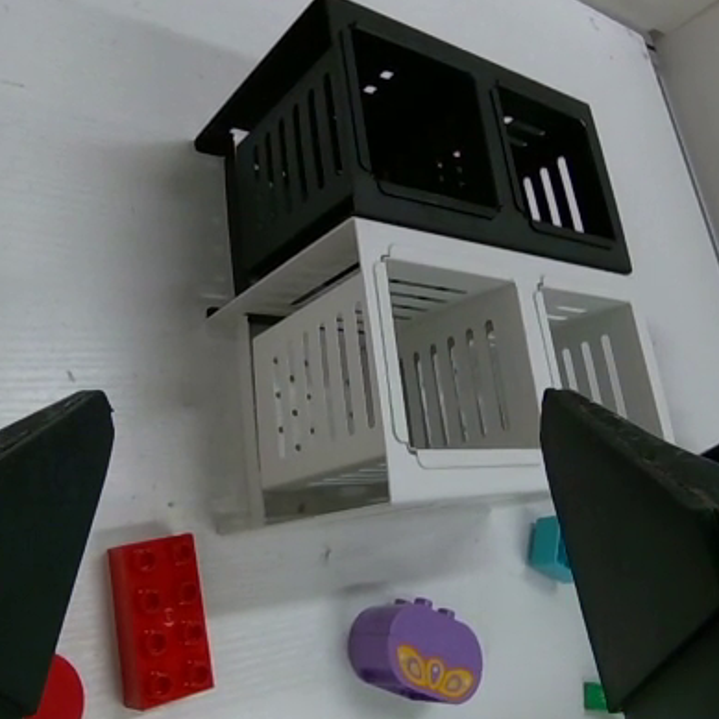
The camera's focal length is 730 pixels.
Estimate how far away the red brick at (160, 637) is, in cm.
28.2
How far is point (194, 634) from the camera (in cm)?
29.7
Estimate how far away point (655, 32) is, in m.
0.913
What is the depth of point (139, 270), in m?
0.358
